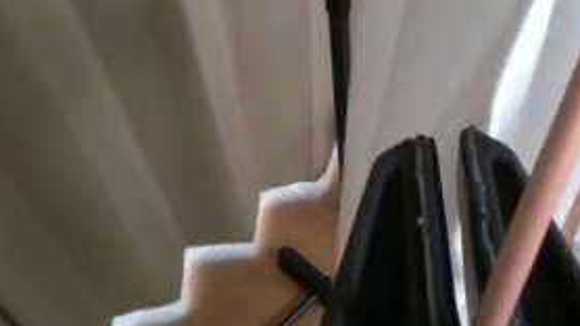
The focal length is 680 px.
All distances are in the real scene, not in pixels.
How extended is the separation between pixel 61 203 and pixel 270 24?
37.1 centimetres

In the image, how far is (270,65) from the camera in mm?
1045

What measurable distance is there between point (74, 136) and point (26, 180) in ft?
0.247

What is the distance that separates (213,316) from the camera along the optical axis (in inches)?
49.34

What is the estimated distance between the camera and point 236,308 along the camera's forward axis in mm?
1256

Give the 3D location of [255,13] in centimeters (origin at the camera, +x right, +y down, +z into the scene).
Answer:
(-4.2, -20.5, 95.6)

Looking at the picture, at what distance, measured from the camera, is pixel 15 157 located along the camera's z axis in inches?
32.85

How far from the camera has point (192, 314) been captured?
1261 millimetres

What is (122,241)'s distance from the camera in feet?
3.416

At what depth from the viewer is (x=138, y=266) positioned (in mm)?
1102

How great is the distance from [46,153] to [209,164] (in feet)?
0.904

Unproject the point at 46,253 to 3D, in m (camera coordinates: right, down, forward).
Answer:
(-0.316, 0.122, 0.951)

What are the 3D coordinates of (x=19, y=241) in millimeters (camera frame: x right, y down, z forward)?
(-334, 100, 909)

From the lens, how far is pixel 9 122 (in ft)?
2.631

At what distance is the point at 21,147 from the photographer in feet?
2.735
